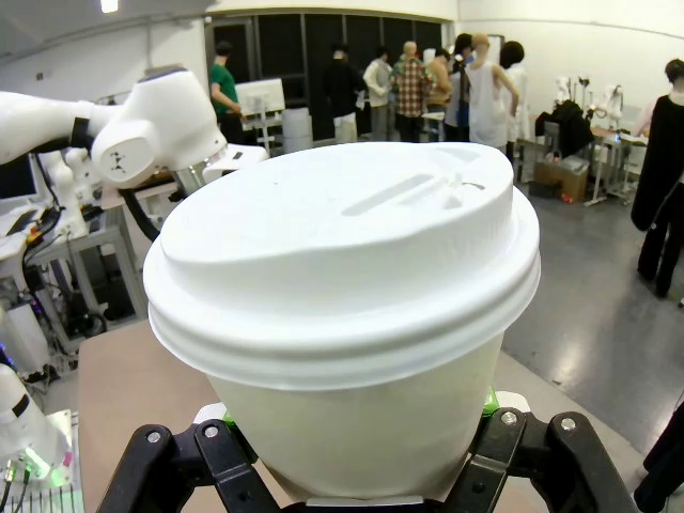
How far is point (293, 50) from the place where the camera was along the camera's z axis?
612.7cm

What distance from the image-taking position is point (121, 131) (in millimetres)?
397

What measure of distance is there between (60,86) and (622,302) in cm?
730.2

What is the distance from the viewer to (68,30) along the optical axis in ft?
12.946

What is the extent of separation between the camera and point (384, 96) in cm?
520.9

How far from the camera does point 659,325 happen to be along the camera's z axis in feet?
6.397

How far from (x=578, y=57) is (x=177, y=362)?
6.767 m

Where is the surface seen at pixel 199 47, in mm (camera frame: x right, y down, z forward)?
(-2327, -3560, 5397)

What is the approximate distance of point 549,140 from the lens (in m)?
3.854

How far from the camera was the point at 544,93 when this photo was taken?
5.590m

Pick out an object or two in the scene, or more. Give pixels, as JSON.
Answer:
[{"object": "domed lid", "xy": [347, 241]}]

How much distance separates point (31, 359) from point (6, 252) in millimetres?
675

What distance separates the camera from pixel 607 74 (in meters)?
4.457

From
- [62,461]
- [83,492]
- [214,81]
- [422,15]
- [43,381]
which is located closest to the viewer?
[83,492]

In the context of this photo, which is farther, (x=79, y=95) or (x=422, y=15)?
(x=422, y=15)

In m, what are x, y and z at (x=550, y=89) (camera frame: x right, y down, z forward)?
(3.526, -2.965, 5.443)

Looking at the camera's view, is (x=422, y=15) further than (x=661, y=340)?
Yes

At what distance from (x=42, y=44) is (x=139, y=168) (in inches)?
245.32
